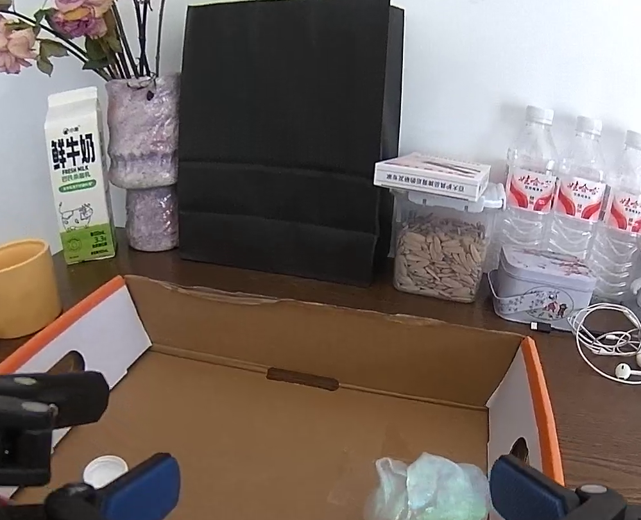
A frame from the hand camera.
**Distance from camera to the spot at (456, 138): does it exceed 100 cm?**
no

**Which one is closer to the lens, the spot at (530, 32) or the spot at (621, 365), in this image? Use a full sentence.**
Comparing how far the spot at (530, 32) and the spot at (621, 365) are from the camera, the nearer is the spot at (621, 365).

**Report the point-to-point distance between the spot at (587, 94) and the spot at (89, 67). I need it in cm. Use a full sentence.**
The Euclidean distance from the spot at (587, 94) to the spot at (89, 67) measures 62.3 cm.

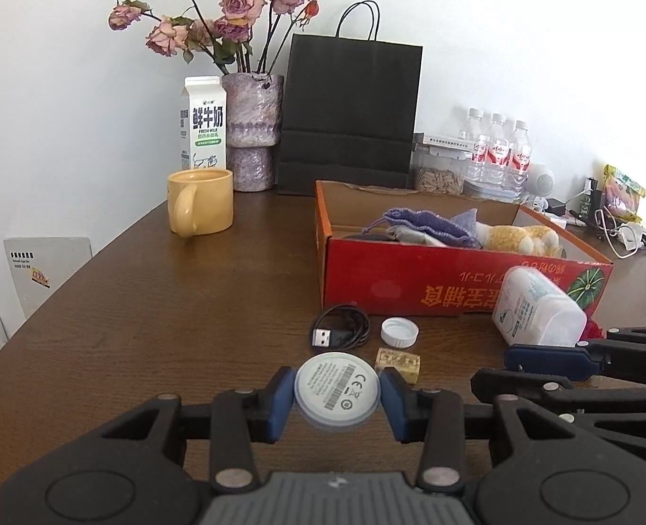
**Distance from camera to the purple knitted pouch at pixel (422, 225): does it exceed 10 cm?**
yes

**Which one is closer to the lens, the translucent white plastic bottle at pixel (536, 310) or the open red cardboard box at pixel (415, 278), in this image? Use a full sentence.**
Comparing how far the translucent white plastic bottle at pixel (536, 310) and the open red cardboard box at pixel (415, 278) are from the camera, the nearer is the translucent white plastic bottle.

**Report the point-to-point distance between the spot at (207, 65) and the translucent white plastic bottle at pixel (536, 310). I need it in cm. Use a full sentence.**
The Euclidean distance from the spot at (207, 65) to the translucent white plastic bottle at pixel (536, 310) measures 78.1 cm.

